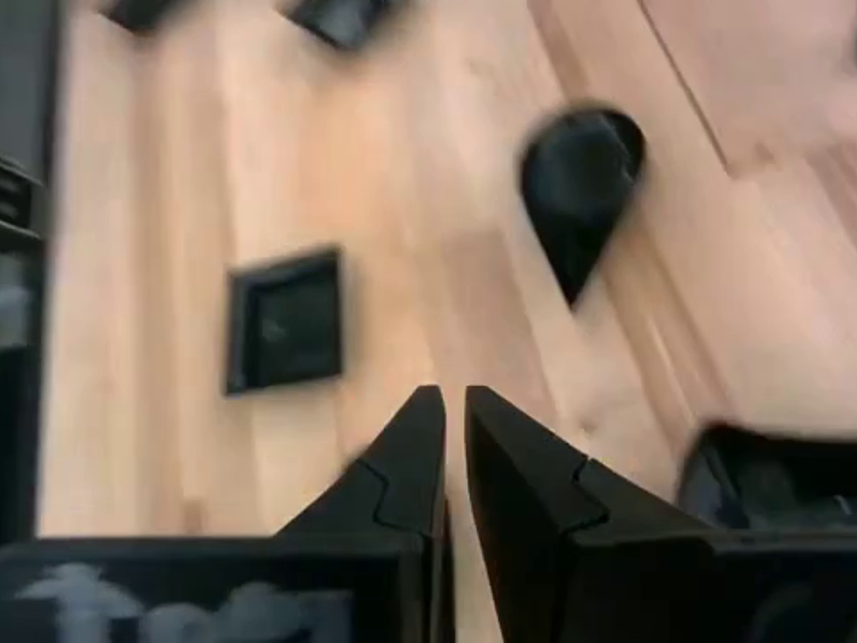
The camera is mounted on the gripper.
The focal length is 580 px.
distance camera to the teardrop plate at (577, 179) ... 24cm.
range to the square plate at (284, 320) ... 28cm.
the larger plate at (823, 474) lateral position vs fingertips ... Right: 12cm.
the larger plate at (823, 474) approach depth from fingertips ... 5cm.
sideways move to the teardrop plate at (577, 179) ... Right: 6cm.
sideways alignment to the square plate at (284, 320) ... Left: 7cm.
